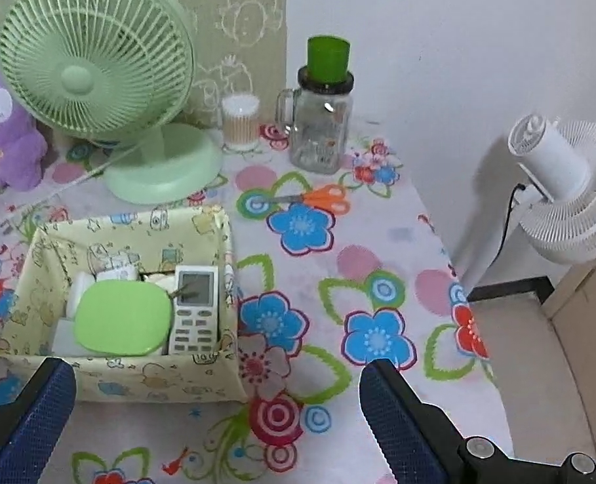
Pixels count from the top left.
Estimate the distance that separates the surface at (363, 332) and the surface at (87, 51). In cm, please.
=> 38.1 cm
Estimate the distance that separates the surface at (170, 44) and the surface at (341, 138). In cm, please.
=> 26.2 cm
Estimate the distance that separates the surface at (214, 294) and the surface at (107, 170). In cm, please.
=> 28.8 cm
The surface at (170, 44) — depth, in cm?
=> 32.5 cm
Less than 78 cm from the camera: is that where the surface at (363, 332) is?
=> yep
